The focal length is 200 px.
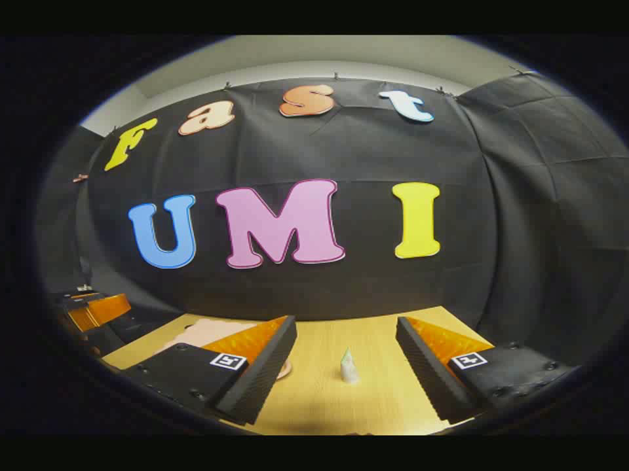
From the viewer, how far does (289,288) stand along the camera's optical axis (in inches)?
23.36

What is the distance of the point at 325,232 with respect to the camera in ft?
1.80

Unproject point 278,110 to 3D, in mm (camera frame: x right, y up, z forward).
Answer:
(-135, 458, 490)

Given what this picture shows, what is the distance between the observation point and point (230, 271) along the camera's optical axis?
59.3 cm

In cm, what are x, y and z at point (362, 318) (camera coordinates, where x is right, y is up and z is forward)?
(16.0, -32.7, 62.4)

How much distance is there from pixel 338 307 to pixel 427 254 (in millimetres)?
351

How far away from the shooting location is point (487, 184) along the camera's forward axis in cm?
50.3

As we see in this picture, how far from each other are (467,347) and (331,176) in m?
0.53

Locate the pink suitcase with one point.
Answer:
[204, 333]

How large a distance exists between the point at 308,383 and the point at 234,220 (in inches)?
21.23

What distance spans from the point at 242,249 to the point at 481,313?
1040mm

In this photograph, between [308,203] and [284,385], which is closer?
[284,385]

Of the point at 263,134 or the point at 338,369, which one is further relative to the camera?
the point at 263,134

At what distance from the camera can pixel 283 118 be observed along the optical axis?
19.40 inches

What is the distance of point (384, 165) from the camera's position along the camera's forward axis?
20.14 inches

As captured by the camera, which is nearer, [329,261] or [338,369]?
[338,369]

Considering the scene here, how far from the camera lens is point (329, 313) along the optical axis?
1.986 feet

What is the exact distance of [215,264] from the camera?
23.35 inches
